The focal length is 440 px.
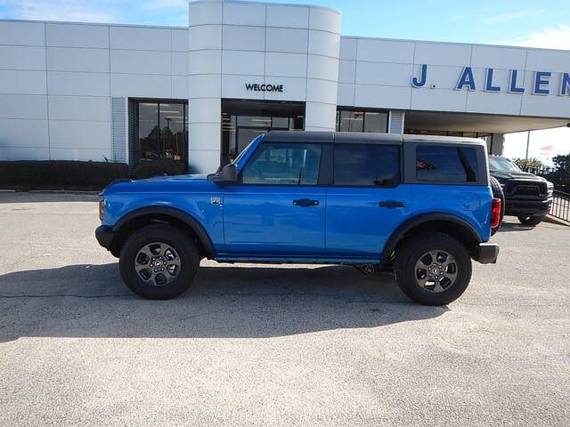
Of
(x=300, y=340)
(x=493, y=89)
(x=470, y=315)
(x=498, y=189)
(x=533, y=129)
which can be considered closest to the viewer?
(x=300, y=340)

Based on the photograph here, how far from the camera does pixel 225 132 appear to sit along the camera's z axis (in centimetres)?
2147

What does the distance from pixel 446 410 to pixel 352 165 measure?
112 inches

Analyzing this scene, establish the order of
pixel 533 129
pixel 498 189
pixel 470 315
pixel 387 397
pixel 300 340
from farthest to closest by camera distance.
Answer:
pixel 533 129 > pixel 498 189 > pixel 470 315 > pixel 300 340 > pixel 387 397

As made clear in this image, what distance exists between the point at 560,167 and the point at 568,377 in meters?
25.3

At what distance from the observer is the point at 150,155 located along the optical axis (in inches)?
788

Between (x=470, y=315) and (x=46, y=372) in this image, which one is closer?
(x=46, y=372)

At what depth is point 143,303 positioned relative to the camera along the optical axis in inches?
195

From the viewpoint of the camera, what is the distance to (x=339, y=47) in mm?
17688

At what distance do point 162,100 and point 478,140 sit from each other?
16.8 meters

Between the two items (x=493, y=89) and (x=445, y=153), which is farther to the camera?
(x=493, y=89)

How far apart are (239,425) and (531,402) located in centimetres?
207

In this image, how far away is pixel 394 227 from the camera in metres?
5.00

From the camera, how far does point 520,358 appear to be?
12.5 ft

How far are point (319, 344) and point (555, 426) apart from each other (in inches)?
72.7

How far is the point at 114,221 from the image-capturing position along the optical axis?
504 cm

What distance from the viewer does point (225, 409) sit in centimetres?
293

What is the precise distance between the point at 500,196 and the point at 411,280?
2.06 m

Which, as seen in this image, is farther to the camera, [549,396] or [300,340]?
[300,340]

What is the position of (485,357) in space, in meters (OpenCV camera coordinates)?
(1.76, 1.26, 3.84)

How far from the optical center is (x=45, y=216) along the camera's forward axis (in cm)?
1112

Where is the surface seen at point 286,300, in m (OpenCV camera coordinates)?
(0.02, 1.03, 5.21)

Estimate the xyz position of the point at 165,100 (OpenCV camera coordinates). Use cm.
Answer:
(-533, -501, 1953)
